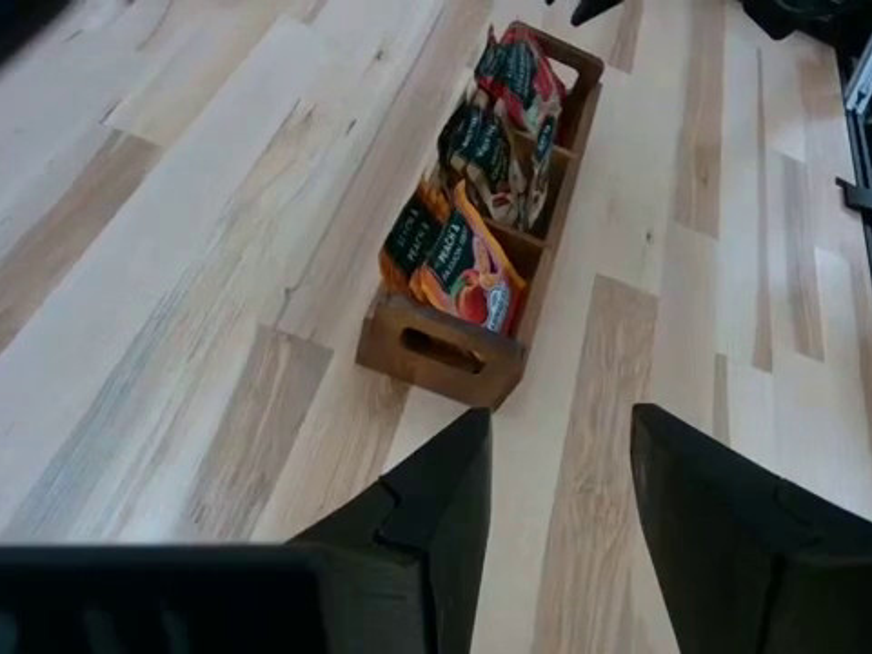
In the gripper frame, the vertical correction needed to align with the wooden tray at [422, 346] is 4.8 centimetres down.
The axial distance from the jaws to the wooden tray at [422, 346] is 17.0 centimetres.
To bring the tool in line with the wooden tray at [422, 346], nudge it left.
